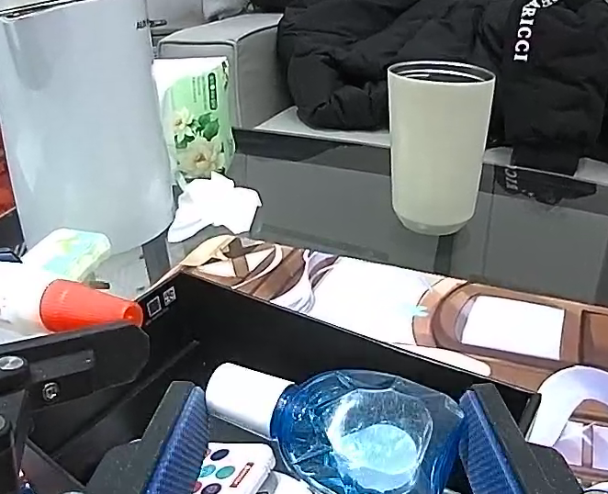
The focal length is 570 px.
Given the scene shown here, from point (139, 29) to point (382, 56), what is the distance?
58.5 centimetres

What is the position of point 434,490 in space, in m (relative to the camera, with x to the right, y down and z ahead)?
(0.025, 0.047, 0.100)

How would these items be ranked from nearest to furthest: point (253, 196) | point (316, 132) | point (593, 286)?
point (593, 286) < point (253, 196) < point (316, 132)

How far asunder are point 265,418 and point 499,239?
37.0cm

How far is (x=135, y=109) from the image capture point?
41.9 cm

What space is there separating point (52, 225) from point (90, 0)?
0.182 metres

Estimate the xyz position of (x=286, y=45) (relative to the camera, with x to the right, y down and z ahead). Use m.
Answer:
(-0.035, -0.369, 0.988)

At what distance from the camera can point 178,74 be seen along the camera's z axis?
1.682 feet

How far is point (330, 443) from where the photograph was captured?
0.103 meters

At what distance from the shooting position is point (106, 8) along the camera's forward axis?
365 millimetres

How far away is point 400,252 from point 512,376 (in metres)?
0.154

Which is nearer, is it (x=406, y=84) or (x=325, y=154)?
(x=406, y=84)

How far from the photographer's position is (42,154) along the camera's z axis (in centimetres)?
39.8

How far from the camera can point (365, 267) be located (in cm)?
40.3

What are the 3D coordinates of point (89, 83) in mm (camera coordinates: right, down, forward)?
(-158, -120, 381)

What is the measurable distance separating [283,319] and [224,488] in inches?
3.00

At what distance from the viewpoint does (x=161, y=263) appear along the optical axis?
0.427 metres

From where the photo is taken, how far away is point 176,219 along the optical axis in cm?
45.6

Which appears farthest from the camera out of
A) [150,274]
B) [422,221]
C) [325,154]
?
[325,154]

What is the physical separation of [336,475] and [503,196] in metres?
0.463

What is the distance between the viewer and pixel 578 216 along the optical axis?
470 mm

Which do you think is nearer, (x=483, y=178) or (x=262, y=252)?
(x=262, y=252)
